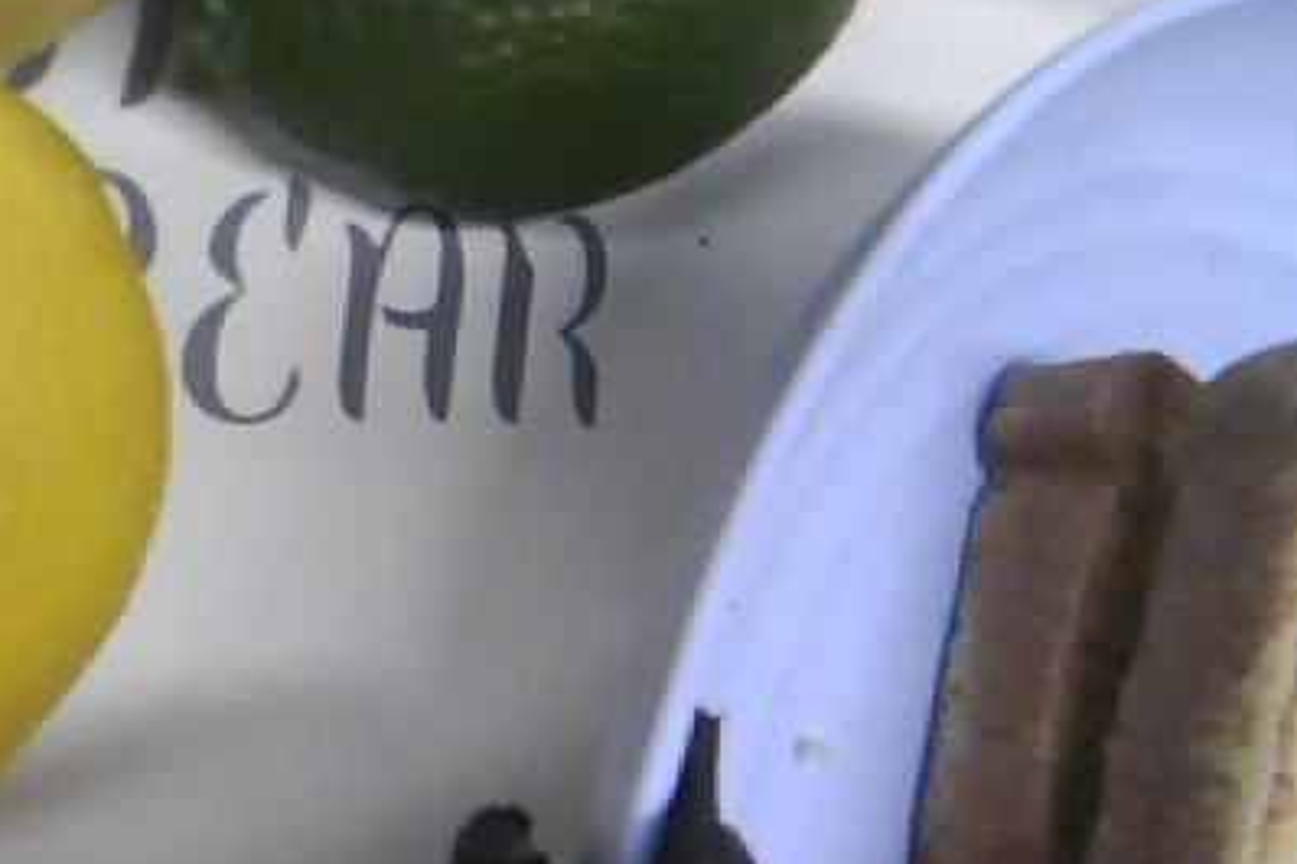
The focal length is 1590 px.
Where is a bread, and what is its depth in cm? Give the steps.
Pixel: (1083, 438)
Endpoints: (941, 706), (1100, 743)
Apparent size = sqrt((1100 - 941)^2 + (743 - 706)^2) = 163 px
Actual size: about 1.9 cm
Distance = focal length * actual size / apparent size = 1590 * 1.9 / 163 = 18.5 cm
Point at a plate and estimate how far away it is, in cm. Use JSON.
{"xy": [454, 487], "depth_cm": 20.0}
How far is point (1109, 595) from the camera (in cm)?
17.5
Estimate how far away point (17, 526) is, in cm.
11.5
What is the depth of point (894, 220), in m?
0.136
